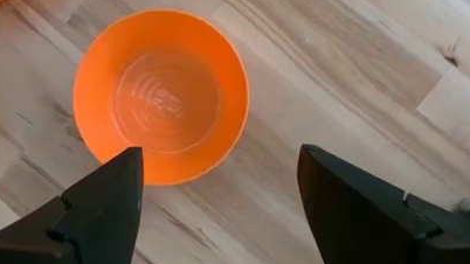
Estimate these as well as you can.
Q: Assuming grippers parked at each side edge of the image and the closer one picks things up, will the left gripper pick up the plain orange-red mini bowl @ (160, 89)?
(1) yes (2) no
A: (1)
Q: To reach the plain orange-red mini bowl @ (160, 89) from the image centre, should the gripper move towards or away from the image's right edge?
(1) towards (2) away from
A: (2)
